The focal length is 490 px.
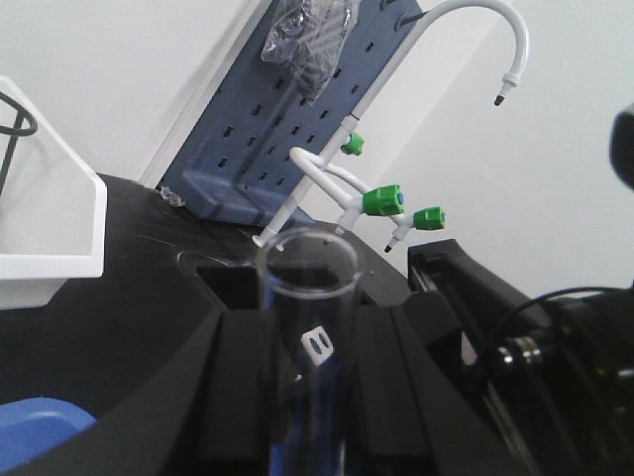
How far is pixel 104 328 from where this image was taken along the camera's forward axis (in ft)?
1.448

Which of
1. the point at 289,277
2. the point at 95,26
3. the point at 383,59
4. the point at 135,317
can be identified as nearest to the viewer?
the point at 289,277

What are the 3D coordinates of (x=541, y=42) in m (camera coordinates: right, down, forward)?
(0.616, -0.455, 1.288)

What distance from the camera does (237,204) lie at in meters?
0.837

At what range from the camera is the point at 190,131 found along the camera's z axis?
0.779 meters

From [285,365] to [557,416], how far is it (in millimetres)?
135

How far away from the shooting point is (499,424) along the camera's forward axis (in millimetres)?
191

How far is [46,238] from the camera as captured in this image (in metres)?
0.414

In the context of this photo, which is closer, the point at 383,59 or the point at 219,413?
the point at 219,413

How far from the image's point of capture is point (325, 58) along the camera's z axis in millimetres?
780

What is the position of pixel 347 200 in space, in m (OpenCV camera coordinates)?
(0.059, -0.022, 0.693)

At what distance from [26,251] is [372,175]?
111.6cm

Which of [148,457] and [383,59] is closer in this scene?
[148,457]

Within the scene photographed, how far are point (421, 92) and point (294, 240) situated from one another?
1309mm

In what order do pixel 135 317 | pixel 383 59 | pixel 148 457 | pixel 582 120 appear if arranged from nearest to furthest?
pixel 148 457 → pixel 135 317 → pixel 383 59 → pixel 582 120

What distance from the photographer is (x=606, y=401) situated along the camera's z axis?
160 millimetres

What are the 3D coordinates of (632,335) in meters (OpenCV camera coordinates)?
(0.106, 0.039, 0.159)

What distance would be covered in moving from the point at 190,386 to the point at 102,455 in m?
0.020

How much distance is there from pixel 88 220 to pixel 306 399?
14.29 inches

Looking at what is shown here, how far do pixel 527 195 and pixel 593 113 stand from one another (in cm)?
25.1

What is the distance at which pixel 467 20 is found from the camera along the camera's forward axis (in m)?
1.247

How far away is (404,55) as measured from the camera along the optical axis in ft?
2.646

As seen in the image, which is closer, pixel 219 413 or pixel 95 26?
pixel 219 413
